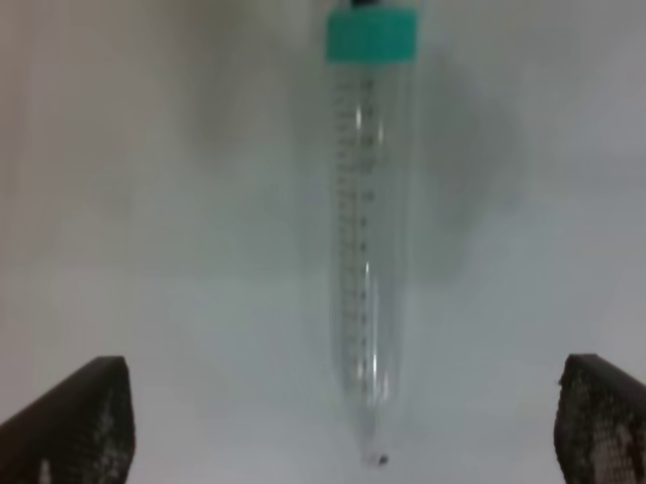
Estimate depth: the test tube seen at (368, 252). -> ~16.9cm
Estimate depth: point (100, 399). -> ~11.1cm
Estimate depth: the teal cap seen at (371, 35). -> ~15.4cm
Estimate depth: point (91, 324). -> ~17.7cm
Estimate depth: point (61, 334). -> ~17.9cm
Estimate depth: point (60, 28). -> ~15.6cm
